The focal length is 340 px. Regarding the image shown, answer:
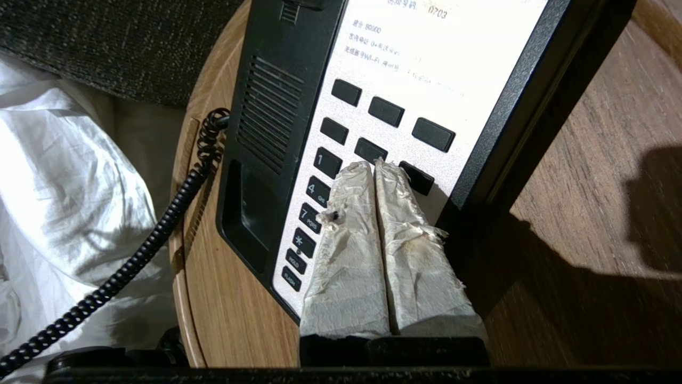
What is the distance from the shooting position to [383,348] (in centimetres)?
6.2

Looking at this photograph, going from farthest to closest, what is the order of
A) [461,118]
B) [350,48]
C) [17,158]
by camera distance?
[17,158] → [350,48] → [461,118]

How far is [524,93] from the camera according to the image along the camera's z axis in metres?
0.10

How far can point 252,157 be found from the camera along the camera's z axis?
0.644ft

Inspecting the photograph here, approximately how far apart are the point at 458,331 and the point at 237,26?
26.7cm

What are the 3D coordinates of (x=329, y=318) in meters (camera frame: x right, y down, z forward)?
(-0.003, 0.024, 0.069)

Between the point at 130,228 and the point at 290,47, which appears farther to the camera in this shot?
the point at 130,228

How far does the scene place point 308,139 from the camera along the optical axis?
6.45 inches

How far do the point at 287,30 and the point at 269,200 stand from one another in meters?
0.09

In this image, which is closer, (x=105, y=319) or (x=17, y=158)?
(x=17, y=158)

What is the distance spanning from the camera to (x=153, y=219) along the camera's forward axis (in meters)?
0.49

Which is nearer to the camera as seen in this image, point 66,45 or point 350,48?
point 350,48

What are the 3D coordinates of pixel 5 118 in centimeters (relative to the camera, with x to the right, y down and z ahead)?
(-38.5, -9.3, 38.5)

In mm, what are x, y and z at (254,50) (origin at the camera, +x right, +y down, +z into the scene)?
(-47, -79, 181)

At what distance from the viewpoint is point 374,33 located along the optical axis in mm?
131

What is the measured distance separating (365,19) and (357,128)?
4.2cm

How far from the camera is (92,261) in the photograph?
48.4 centimetres

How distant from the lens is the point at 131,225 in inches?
19.02

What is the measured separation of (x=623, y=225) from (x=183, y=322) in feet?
1.17

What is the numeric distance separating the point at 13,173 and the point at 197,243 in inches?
11.78

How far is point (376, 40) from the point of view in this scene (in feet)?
0.43

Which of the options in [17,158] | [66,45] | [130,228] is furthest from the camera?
[130,228]

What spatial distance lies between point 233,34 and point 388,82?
18.7 centimetres
